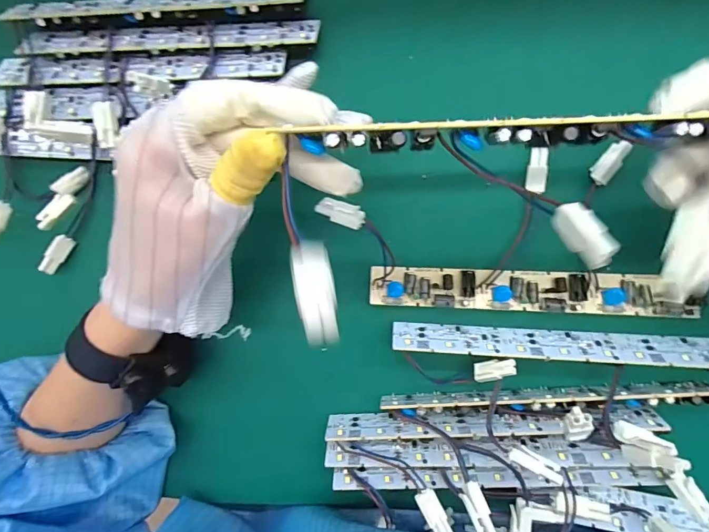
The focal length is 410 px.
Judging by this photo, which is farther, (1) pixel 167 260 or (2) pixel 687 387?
(2) pixel 687 387

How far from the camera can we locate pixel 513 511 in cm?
22.8

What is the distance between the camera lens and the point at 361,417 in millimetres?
262

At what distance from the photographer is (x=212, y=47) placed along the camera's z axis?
0.25 m

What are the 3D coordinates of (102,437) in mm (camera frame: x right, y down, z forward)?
(-149, 101, 243)

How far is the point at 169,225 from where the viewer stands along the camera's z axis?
169 mm

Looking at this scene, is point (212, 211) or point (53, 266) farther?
point (53, 266)

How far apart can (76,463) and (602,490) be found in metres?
0.30

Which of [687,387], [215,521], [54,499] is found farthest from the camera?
[215,521]

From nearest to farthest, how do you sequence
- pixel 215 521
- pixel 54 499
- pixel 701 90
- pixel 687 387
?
1. pixel 701 90
2. pixel 54 499
3. pixel 687 387
4. pixel 215 521

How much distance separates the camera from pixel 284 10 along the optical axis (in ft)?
0.81

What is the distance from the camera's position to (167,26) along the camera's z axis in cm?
26.2

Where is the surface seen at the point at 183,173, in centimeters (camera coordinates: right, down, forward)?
(-7.1, -3.8, 17.3)

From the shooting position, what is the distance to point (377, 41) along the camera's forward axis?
0.27 m

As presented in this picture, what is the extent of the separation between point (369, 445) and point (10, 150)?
30.1cm

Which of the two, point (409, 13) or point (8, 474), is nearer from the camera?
point (8, 474)

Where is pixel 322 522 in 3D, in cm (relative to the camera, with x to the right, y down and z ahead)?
(-2.0, 16.3, 26.2)

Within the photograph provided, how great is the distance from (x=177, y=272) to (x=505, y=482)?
0.21 meters

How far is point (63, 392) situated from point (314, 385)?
153mm

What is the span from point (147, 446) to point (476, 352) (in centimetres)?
20.3

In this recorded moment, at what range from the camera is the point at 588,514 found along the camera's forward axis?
22.5 centimetres

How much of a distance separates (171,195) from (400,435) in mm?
179

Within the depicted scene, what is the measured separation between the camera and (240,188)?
16.8 cm
